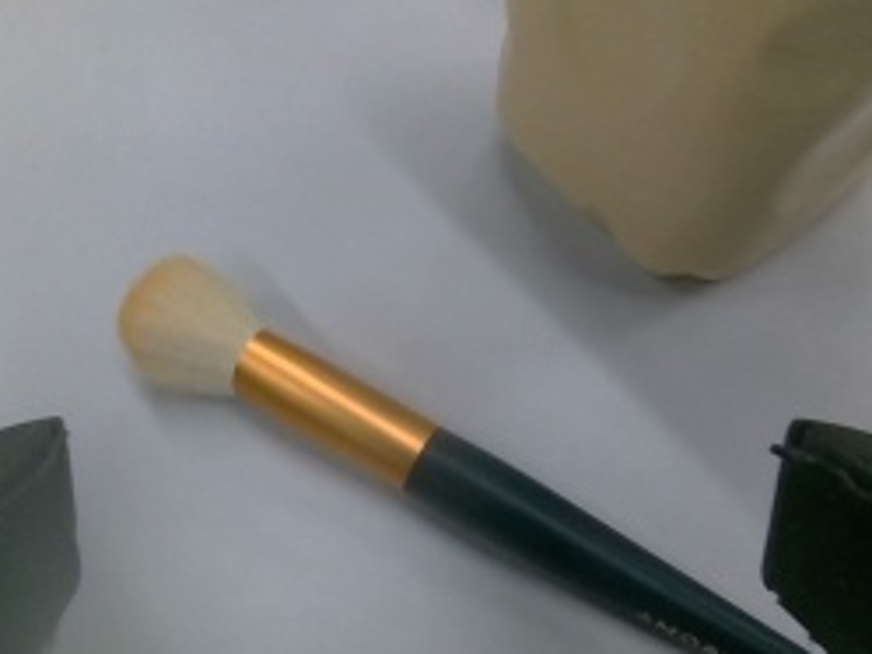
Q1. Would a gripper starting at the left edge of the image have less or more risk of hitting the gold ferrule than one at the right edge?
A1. more

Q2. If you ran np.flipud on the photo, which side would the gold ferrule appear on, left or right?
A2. left

